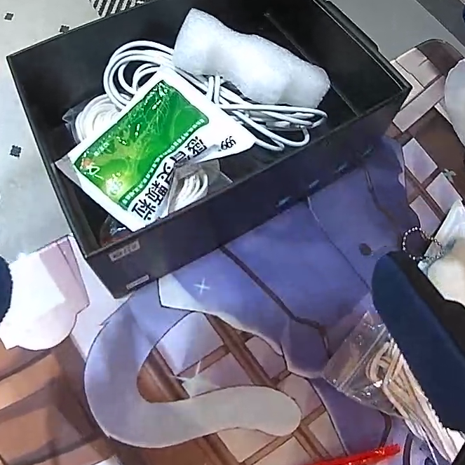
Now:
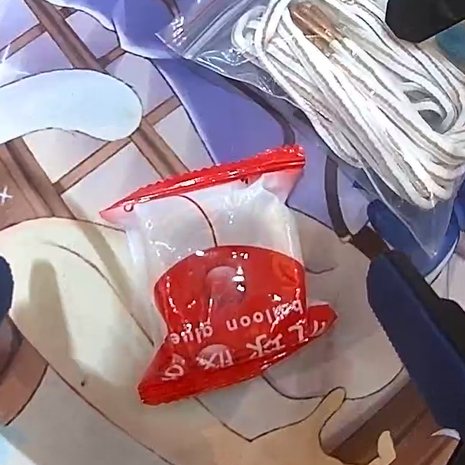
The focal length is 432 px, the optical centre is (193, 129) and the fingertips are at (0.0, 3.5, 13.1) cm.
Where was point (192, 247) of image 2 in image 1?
out of view
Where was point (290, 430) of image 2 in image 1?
out of view
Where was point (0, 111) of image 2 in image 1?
[197, 413]
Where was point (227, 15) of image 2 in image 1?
[366, 354]
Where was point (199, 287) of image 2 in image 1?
out of view
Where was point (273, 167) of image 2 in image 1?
[382, 456]
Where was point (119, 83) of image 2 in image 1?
[286, 397]
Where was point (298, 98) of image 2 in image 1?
[401, 411]
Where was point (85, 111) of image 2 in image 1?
[262, 416]
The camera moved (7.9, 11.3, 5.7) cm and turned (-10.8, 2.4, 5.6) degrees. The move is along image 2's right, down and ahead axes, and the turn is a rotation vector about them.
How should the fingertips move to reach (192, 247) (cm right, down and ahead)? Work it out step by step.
In image 1: out of view, so can't triangulate
Depth by eye ≈ 11.5 cm
Right of the camera = (x − centre x) × depth ÷ focal length = (192 − 193) × 11.5 ÷ 432 = 0.0 cm
Down from the camera = (y − centre y) × depth ÷ focal length = (247 − 129) × 11.5 ÷ 432 = 3.1 cm
From the fingertips = (right, down, depth) − fingertips = (0.0, 3.1, 11.5) − (0.0, 3.5, 13.1) = (0.0, -0.4, -1.6) cm
Between the fingers? yes
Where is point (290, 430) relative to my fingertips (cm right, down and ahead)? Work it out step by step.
In image 1: out of view, so can't triangulate
Depth by eye ≈ 11.5 cm
Right of the camera ≈ 3.2 cm
Down from the camera ≈ 10.0 cm
From the fingertips = (right, down, depth) − fingertips = (3.2, 10.0, 11.5) − (0.0, 3.5, 13.1) = (3.2, 6.5, -1.6) cm
Between the fingers? no
